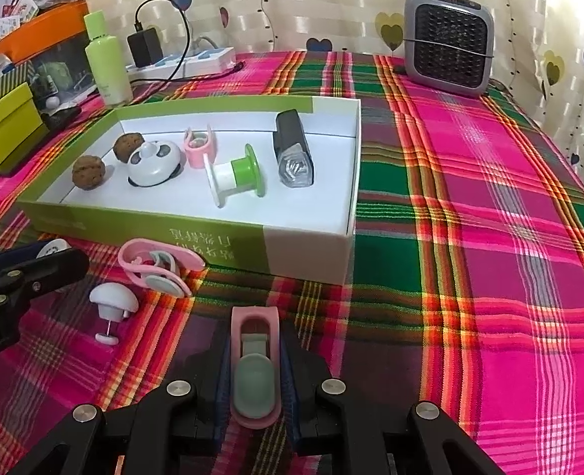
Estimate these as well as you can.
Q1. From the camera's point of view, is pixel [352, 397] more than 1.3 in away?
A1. yes

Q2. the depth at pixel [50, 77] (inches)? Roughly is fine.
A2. 17

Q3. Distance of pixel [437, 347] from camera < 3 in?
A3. no

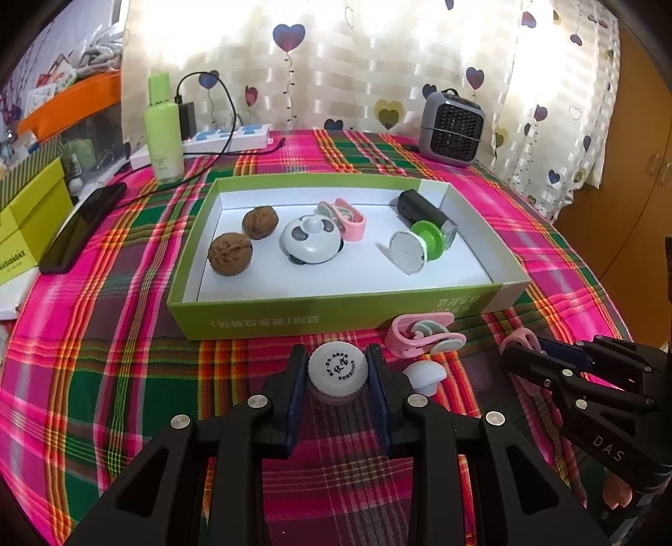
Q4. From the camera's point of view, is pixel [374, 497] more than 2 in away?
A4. yes

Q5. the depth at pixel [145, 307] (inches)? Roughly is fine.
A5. 6

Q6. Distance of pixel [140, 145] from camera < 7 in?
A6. no

